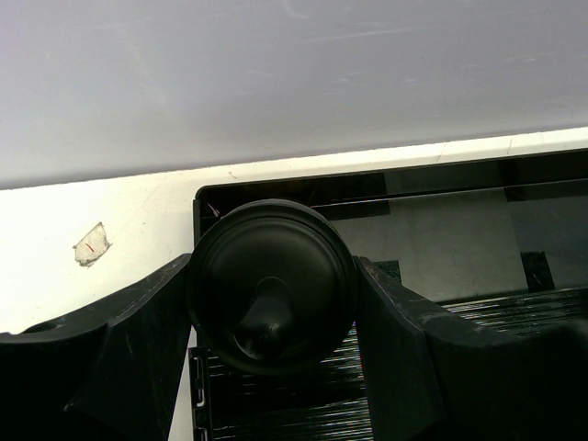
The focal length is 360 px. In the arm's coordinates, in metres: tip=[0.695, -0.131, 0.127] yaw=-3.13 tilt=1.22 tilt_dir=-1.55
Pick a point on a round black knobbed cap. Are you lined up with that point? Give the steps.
Round black knobbed cap: pixel (266, 276)
Where the gripper would land if lowered straight down: (274, 264)
Offset right in the picture ≈ 0.000 m
Offset up in the picture ≈ -0.011 m
Picture right, in the arm's axes = (cos(yaw), sin(yaw)) = (cos(-3.13), sin(-3.13)) = (-1.000, -0.012)
Picture up, in the arm's axes = (-sin(yaw), cos(yaw)) = (0.012, -1.000)
Move = offset right · picture right + offset up · picture up = 0.000 · (-1.000, -0.012) + (-0.011) · (0.012, -1.000) = (0.000, 0.011) m
Target = tip + move = (0.695, -0.131) + (0.000, 0.011) = (0.695, -0.120) m
Length of the move = √(0.000² + 0.011²) = 0.011 m
Lined up (within 0.02 m)? 0.011 < 0.02, so yes
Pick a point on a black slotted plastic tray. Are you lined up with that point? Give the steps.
Black slotted plastic tray: pixel (478, 231)
Where the gripper would land if lowered straight down: (274, 264)
Offset right in the picture ≈ 0.129 m
Offset up in the picture ≈ 0.042 m
Picture right, in the arm's axes = (cos(yaw), sin(yaw)) = (cos(-3.13), sin(-3.13)) = (-1.000, -0.012)
Picture up, in the arm's axes = (-sin(yaw), cos(yaw)) = (0.012, -1.000)
Move = offset right · picture right + offset up · picture up = 0.129 · (-1.000, -0.012) + 0.042 · (0.012, -1.000) = (-0.128, -0.044) m
Target = tip + move = (0.695, -0.131) + (-0.128, -0.044) = (0.567, -0.175) m
Length of the move = √((-0.128)² + (-0.044)²) = 0.135 m
Lined up (within 0.02 m)? 0.135 ≥ 0.02, so no
